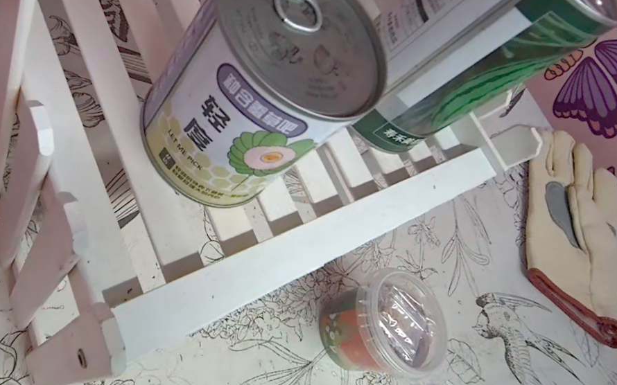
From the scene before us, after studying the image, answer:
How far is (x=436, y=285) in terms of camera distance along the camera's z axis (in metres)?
0.490

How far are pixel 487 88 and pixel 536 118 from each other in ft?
1.689

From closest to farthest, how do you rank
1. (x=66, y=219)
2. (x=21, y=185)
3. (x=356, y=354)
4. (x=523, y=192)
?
(x=66, y=219)
(x=21, y=185)
(x=356, y=354)
(x=523, y=192)

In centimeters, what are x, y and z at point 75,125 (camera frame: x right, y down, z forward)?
(-10.4, -2.8, 19.0)

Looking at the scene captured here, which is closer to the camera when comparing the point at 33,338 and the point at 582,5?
the point at 582,5

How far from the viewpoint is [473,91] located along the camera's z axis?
25.9 cm

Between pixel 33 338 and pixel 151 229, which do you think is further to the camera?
pixel 33 338

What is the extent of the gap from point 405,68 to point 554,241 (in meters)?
0.428

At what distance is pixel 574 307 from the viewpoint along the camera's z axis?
59.1 centimetres

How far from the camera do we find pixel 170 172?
202 mm

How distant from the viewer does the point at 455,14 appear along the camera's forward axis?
9.26 inches

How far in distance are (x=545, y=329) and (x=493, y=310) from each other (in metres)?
0.072

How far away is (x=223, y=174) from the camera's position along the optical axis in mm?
193

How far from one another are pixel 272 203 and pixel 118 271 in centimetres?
8.6

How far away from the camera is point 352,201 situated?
0.272 m

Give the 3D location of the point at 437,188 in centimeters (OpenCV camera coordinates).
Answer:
(7.1, -0.4, 30.7)

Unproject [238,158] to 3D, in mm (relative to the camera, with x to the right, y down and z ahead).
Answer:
(-29, -13, 183)

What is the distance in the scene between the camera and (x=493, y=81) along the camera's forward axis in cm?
25.3

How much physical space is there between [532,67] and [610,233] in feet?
1.673

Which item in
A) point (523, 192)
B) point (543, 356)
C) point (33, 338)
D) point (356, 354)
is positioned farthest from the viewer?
point (523, 192)

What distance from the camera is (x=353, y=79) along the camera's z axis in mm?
181

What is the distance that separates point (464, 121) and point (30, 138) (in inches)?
11.10

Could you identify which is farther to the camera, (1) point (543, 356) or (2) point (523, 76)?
(1) point (543, 356)
